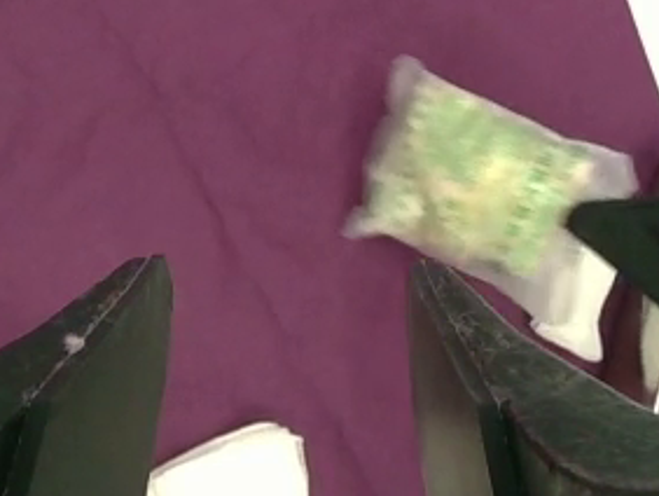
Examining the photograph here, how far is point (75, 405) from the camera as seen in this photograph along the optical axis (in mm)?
95

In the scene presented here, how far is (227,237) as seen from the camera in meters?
0.41

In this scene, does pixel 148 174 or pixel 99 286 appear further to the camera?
pixel 148 174

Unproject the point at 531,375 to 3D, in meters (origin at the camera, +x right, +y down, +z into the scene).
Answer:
(0.021, 0.013, 0.095)

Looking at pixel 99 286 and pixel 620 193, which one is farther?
pixel 620 193

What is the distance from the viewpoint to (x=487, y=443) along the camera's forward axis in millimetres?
81

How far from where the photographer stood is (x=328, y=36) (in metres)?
0.43

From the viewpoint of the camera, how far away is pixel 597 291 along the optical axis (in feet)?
1.73

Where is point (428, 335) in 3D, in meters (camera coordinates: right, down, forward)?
(0.013, 0.011, 0.119)

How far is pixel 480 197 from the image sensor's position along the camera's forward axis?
0.41 metres

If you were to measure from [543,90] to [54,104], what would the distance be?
0.28 meters

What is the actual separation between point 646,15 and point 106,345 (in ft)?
1.74

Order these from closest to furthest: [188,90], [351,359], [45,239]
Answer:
1. [45,239]
2. [188,90]
3. [351,359]

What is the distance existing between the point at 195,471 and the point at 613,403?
12.95 inches

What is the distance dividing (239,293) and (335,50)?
126mm

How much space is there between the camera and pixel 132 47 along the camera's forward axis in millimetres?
382

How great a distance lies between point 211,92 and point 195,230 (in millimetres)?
62

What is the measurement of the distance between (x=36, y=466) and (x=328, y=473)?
373 millimetres

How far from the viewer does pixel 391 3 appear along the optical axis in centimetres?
45.4

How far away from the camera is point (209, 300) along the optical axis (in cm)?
40.7

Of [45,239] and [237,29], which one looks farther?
[237,29]

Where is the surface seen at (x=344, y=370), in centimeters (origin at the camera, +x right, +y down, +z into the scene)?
(0.7, 5.9, 44.8)

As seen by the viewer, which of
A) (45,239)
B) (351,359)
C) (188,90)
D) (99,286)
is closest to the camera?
(99,286)
